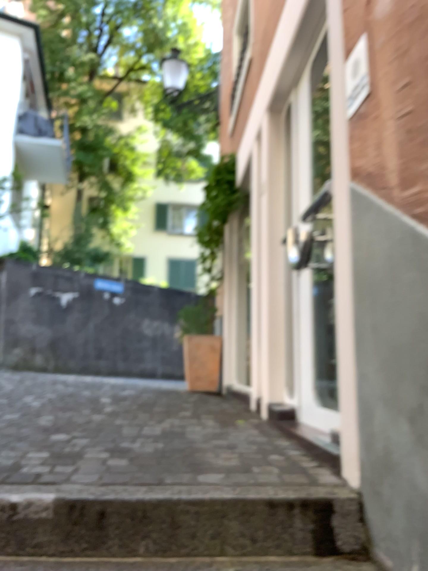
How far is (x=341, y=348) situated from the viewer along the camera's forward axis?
65.7 inches

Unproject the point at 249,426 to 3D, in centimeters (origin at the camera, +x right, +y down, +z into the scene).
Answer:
(18, 75, 256)

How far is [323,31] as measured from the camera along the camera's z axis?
236 cm

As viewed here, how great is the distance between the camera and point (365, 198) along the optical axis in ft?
4.91

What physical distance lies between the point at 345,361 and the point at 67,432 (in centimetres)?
137

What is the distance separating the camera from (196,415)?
117 inches

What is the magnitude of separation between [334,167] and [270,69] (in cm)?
159

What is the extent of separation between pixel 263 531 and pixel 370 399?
1.62 ft

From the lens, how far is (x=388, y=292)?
52.1 inches

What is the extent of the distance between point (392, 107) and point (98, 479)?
4.67 feet

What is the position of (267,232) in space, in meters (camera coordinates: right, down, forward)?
(0.35, -0.35, 3.24)

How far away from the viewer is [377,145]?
4.78 ft

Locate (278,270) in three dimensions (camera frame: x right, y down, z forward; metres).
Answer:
(0.40, -0.09, 3.05)

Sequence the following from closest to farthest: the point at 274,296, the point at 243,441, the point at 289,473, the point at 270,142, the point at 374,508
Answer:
the point at 374,508 < the point at 289,473 < the point at 243,441 < the point at 274,296 < the point at 270,142

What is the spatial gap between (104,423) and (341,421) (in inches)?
54.0

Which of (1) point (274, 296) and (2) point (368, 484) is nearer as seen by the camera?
(2) point (368, 484)

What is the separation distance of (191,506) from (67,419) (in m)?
1.44

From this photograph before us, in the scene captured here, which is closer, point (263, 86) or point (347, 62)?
point (347, 62)

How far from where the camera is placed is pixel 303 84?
2695 mm

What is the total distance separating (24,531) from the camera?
4.53 feet

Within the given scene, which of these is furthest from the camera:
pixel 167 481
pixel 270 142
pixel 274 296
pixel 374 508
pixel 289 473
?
pixel 270 142

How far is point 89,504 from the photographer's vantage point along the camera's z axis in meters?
1.40

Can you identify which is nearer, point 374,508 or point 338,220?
point 374,508
